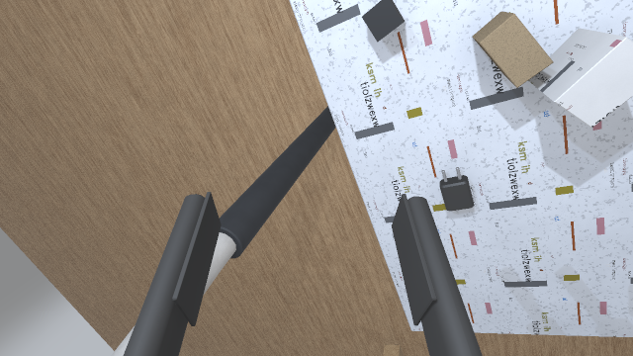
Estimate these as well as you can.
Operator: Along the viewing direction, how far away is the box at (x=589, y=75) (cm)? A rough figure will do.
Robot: 27 centimeters
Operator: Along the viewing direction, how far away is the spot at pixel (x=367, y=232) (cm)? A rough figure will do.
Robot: 173 centimeters
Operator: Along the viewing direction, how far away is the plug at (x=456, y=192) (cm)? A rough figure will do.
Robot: 44 centimeters
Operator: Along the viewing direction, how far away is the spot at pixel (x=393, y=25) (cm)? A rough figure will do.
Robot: 35 centimeters
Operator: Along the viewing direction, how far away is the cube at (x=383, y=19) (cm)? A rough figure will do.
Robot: 35 centimeters
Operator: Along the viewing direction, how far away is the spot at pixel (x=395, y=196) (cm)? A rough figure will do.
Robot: 50 centimeters
